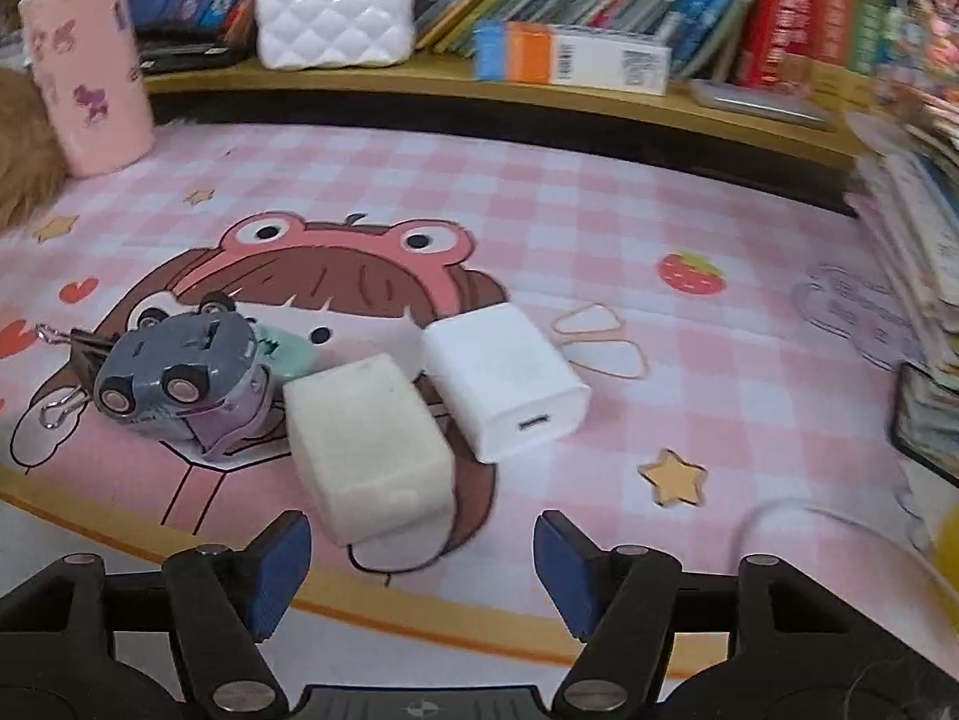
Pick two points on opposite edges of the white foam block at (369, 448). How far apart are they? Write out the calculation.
Physical size ≈ 5.8 cm
Edges: (344, 364), (396, 533)
Size in the image = sqrt((396 - 344)^2 + (533 - 364)^2) = 177 px
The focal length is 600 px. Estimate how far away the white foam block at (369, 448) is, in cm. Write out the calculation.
Depth = focal length * physical size / size in the image = 600 * 5.8 / 177 = 19.7 cm
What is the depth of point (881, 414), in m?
0.21
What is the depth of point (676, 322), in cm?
26.2
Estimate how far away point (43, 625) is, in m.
0.07
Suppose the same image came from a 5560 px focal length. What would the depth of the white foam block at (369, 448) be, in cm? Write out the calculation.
Depth = focal length * physical size / size in the image = 5560 * 5.8 / 177 = 182.2 cm
